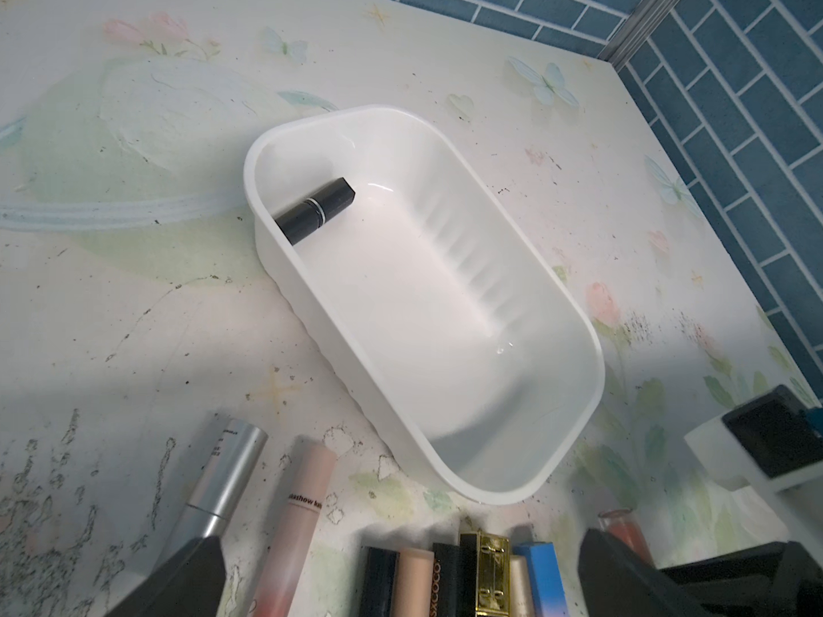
Aligning with the pale pink gloss tube at [288, 549]. Lateral correction? Vertical correction? left by 0.057 meters and down by 0.098 meters
How far does the hand have to reach forward to get level with the pale pink gloss tube at [288, 549]? 0.065 meters
